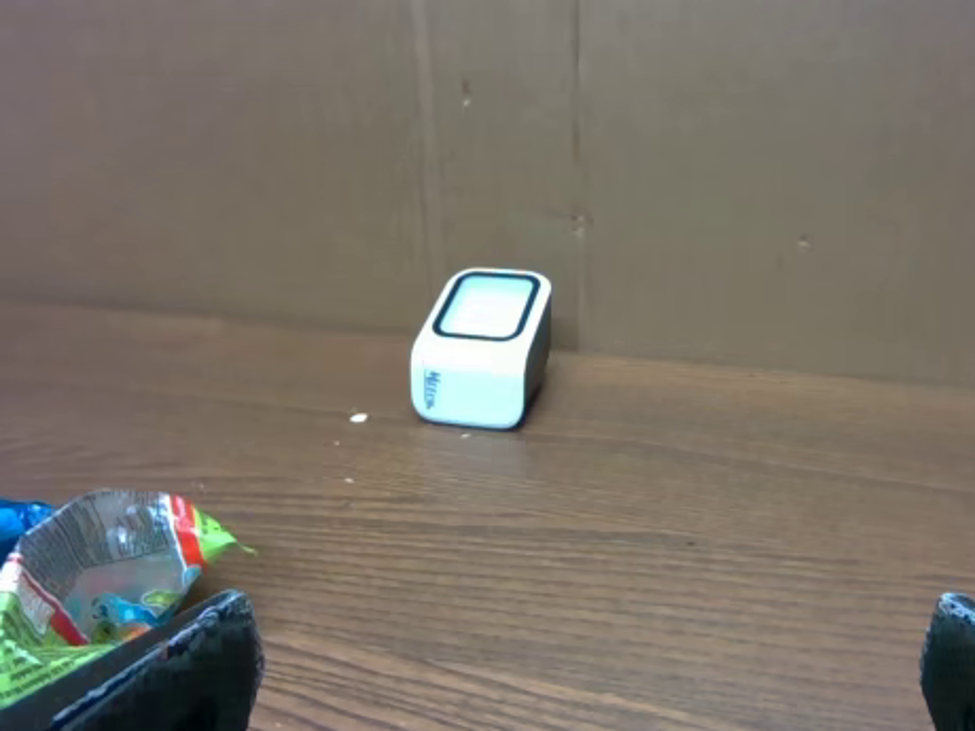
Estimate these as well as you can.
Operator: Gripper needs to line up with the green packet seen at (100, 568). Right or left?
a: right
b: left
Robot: b
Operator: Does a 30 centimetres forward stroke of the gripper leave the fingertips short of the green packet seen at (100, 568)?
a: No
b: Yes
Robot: a
